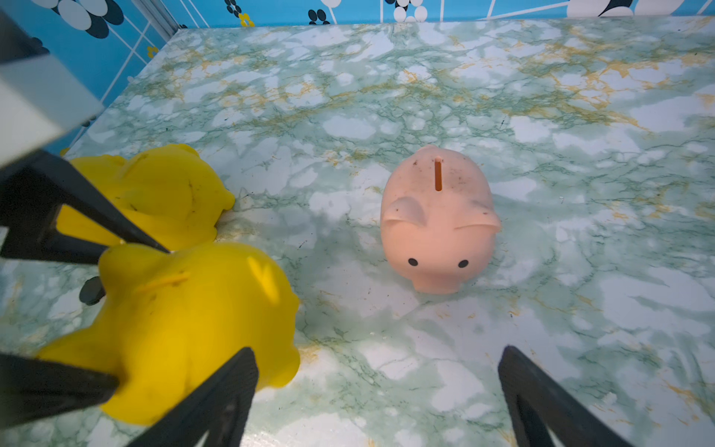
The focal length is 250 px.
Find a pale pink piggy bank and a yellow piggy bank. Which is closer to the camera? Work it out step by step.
Pale pink piggy bank: pixel (440, 224), depth ≈ 17.6 cm
Yellow piggy bank: pixel (197, 303), depth ≈ 13.3 cm
Compare the depths: 13.3 < 17.6
Closer: yellow piggy bank
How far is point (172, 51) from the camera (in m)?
0.573
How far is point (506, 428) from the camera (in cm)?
19.9
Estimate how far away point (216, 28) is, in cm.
60.1
